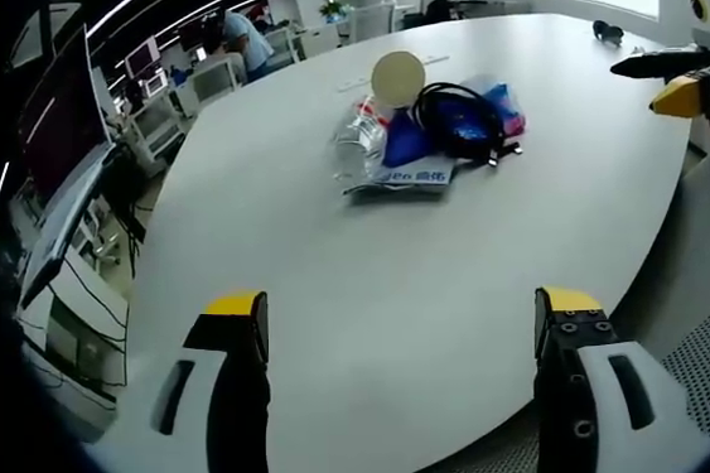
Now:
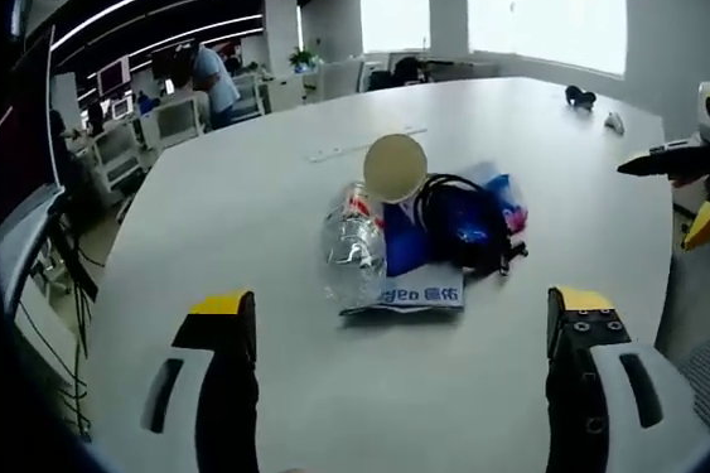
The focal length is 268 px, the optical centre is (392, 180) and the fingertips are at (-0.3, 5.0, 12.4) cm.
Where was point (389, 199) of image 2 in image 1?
[393, 105]
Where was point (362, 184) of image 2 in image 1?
[373, 95]
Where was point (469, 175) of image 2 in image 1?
[470, 85]
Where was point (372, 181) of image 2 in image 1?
[378, 90]
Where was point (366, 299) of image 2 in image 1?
[365, 180]
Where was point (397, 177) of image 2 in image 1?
[399, 85]
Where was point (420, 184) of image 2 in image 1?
[418, 91]
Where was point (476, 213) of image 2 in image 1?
[472, 117]
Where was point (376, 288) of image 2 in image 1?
[376, 172]
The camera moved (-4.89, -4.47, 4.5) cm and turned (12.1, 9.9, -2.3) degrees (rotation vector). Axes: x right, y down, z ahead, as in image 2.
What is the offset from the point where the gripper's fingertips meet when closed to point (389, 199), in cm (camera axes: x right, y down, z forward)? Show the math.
In image 1: (393, 105)
Lens distortion: small
Corrected for the turn = (393, 105) rotated by (-12.1, -9.9, 2.3) degrees = (349, 162)
Parallax in x = 349 - 389 = -40 px
Pixels from centre = 349 - 392 = -43 px
Depth = (focal length * move right - pixels from centre * move ahead) / parallax = (268 * (-4.89) - (-43) * 4.5) / (-40) = (-1310.52 - (-193.5)) / (-40) = -1117.02 / (-40) = 27.9 cm
Right of the camera = (x - centre x) * depth / focal length = (389 - 392) * 27.9 / 268 = -0.3 cm
Down from the camera = (y - centre y) * depth / focal length = (199 - 180) * 27.9 / 268 = 2.0 cm
From the fingertips = (right, down, depth) - fingertips = (-0.3, 2.0, 27.9) - (-0.3, 5.0, 12.4) = (0.0, -3.0, 15.5) cm
Between the fingers? no
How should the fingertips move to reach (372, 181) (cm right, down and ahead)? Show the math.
In image 1: (378, 90)
Lens distortion: small
Corrected for the turn = (378, 90) rotated by (-12.1, -9.9, 2.3) degrees = (335, 147)
Parallax in x = 335 - 372 = -37 px
Pixels from centre = 335 - 392 = -57 px
Depth = (focal length * move right - pixels from centre * move ahead) / parallax = (268 * (-4.89) - (-57) * 4.5) / (-37) = (-1310.52 - (-256.5)) / (-37) = -1054.02 / (-37) = 28.5 cm
Right of the camera = (x - centre x) * depth / focal length = (372 - 392) * 28.5 / 268 = -2.1 cm
Down from the camera = (y - centre y) * depth / focal length = (181 - 180) * 28.5 / 268 = 0.1 cm
From the fingertips = (right, down, depth) - fingertips = (-2.1, 0.1, 28.5) - (-0.3, 5.0, 12.4) = (-1.8, -4.9, 16.1) cm
Between the fingers? no
